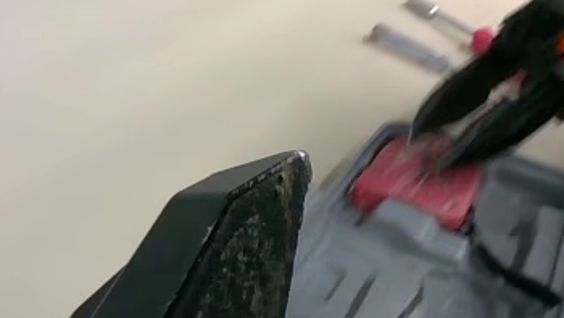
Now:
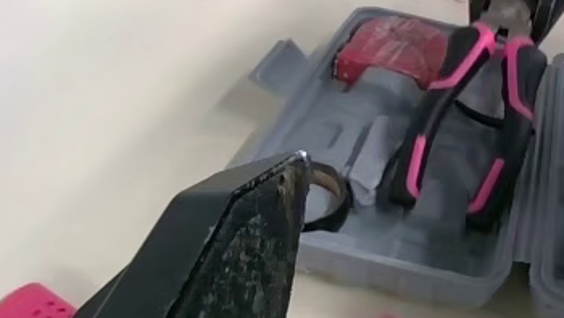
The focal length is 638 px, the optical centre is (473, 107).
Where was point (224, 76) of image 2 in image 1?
hidden
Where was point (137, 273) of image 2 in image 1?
on the gripper
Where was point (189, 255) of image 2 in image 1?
on the gripper
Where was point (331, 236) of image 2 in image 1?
out of view
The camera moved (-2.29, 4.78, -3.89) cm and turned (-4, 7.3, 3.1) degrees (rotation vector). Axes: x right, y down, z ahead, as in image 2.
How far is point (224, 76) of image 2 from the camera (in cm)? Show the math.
Match in image 1: hidden, so can't triangulate
Depth by eye: about 32.9 cm
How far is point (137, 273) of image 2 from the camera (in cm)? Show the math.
Match in image 1: it moves with the camera, so can't triangulate
Depth by eye: about 6.3 cm
